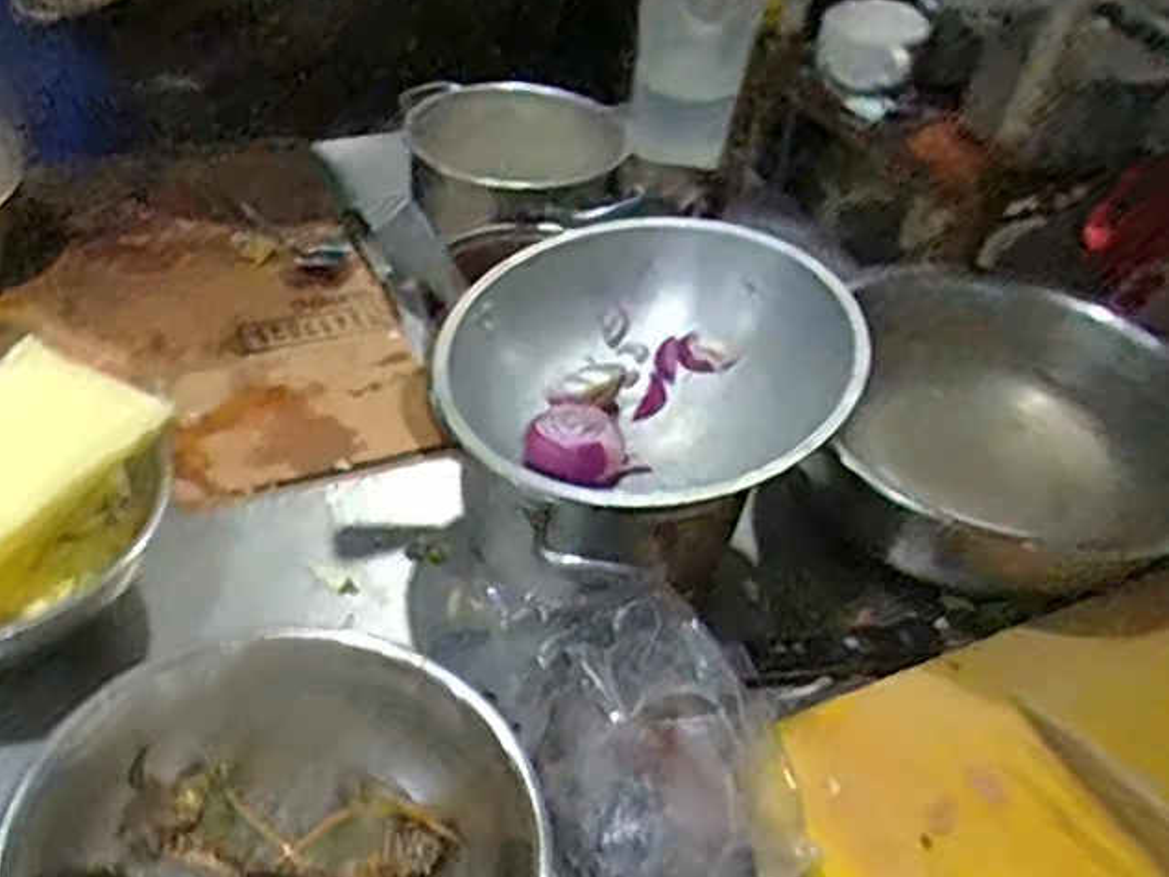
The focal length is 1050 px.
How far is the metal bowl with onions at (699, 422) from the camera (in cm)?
69.9
